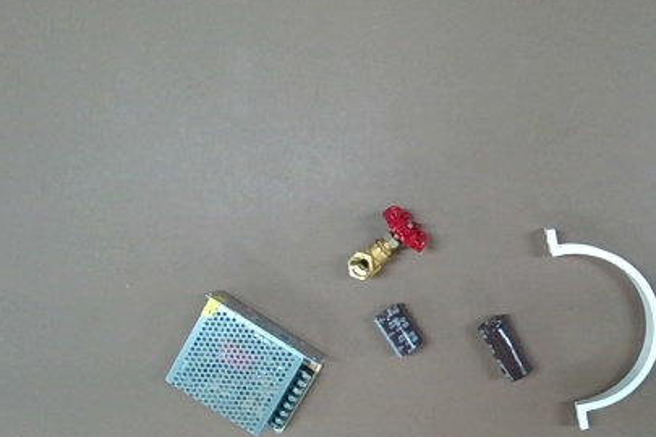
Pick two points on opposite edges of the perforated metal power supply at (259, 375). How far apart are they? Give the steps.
Real size: about 12.6 cm
Opposite edges: (190, 334), (300, 400)
Apparent size = sqrt((300 - 190)^2 + (400 - 334)^2) = 128 px
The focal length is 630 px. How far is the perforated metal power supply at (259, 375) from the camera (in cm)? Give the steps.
Depth = focal length * real size / apparent size = 630 * 12.6 / 128 = 62.0 cm
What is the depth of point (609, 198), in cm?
60.1
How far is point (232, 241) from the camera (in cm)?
63.6
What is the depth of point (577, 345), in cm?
62.4
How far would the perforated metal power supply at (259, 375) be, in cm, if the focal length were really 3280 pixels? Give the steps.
Depth = focal length * real size / apparent size = 3280 * 12.6 / 128 = 322.9 cm
